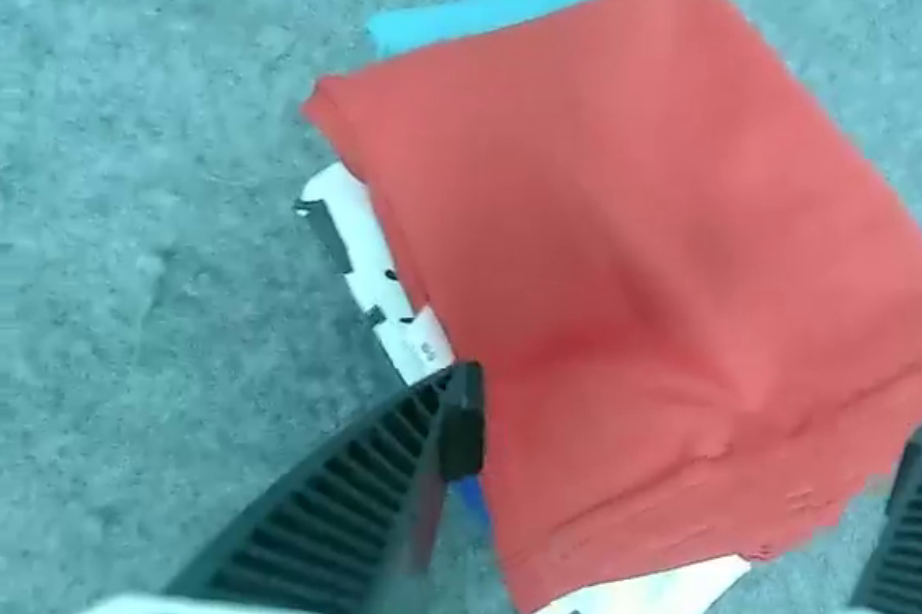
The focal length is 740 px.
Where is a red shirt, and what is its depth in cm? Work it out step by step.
Location: (655, 233)
Edges: (560, 11), (789, 546)
Size in the image = √((789 − 560)² + (546 − 11)²) = 582 px
Actual size ≈ 17.0 cm
Depth = focal length × actual size ÷ size in the image = 740 × 17.0 ÷ 582 = 21.6 cm
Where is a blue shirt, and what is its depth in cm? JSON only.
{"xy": [477, 18], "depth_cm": 26.7}
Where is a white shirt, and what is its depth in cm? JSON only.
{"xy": [364, 272], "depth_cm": 21.3}
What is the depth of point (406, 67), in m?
0.21
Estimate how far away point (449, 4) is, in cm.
26.8
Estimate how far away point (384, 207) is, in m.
0.19
